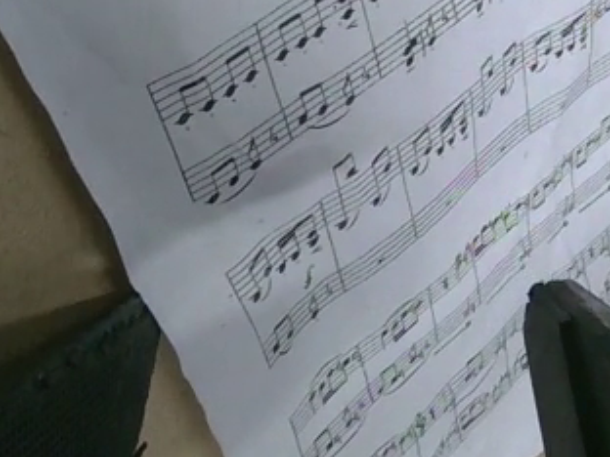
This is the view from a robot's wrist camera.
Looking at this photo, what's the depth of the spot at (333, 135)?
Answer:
~16.3 centimeters
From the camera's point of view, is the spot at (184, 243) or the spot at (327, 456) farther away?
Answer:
the spot at (327, 456)
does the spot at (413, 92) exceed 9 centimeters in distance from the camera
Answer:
yes
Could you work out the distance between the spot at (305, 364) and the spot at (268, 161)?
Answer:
~5.3 centimeters
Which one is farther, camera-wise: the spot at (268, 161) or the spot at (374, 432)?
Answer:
the spot at (374, 432)
